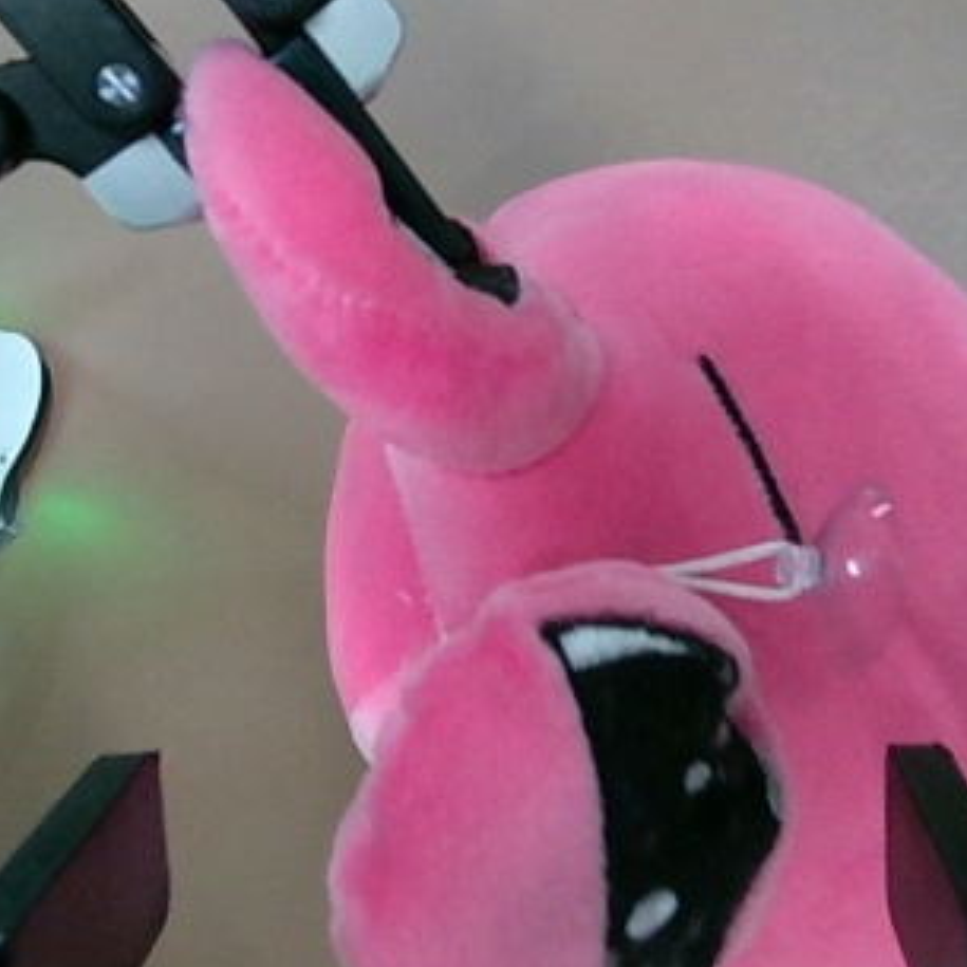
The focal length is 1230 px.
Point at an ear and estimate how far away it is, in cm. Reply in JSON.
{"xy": [477, 382], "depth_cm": 18.4}
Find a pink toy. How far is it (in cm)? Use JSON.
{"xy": [610, 832], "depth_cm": 16.4}
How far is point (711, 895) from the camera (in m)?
0.17
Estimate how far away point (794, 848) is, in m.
0.19
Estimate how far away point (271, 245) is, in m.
0.17
